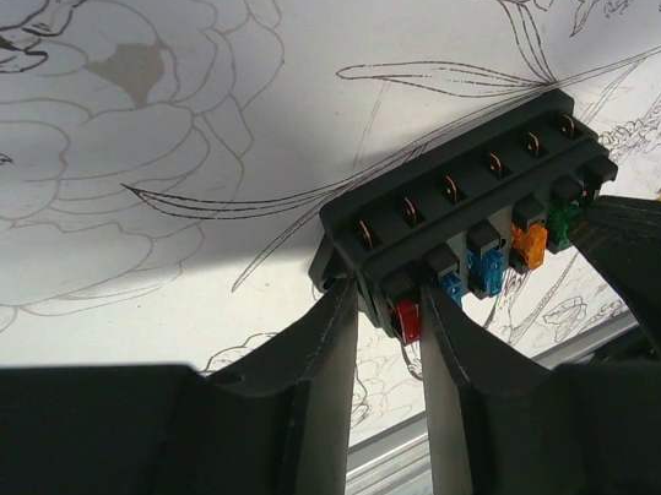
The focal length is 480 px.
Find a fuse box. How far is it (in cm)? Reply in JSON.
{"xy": [472, 211], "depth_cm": 14.4}
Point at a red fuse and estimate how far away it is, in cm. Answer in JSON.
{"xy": [407, 311], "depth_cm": 13.9}
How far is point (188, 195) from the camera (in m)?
0.118
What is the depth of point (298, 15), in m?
0.104
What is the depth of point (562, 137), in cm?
15.8
